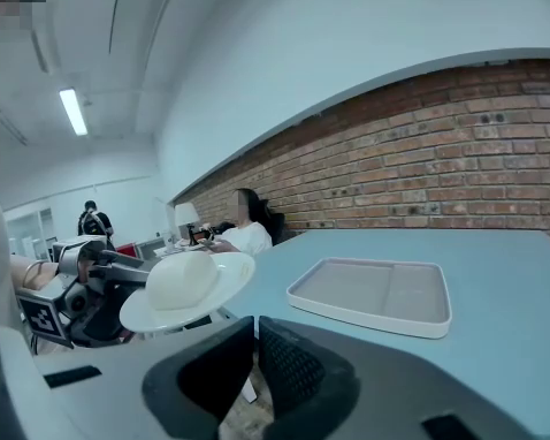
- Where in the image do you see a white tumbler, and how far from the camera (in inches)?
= Not found
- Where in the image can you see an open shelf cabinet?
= Open shelf cabinet not found
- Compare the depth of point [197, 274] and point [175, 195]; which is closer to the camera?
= point [197, 274]
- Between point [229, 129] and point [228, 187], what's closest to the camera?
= point [229, 129]
